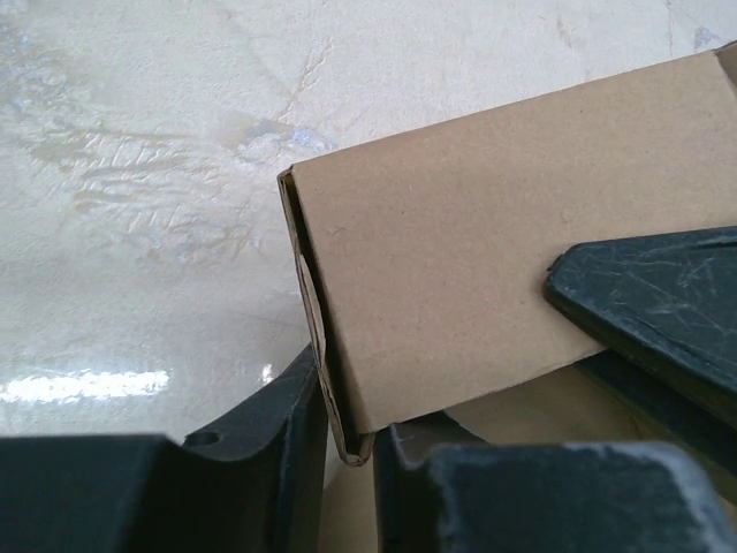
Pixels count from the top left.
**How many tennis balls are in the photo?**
None

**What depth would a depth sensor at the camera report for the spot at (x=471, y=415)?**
181 millimetres

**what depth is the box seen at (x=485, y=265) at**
89 millimetres

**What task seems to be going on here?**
A gripper seems to be grasping or handling a piece of brown cardboard.

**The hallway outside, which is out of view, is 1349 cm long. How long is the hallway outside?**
The hallway outside is 1349 cm long.

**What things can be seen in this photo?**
A brown cardboard piece, dark gripper fingers and a shiny whitish surface are in view.

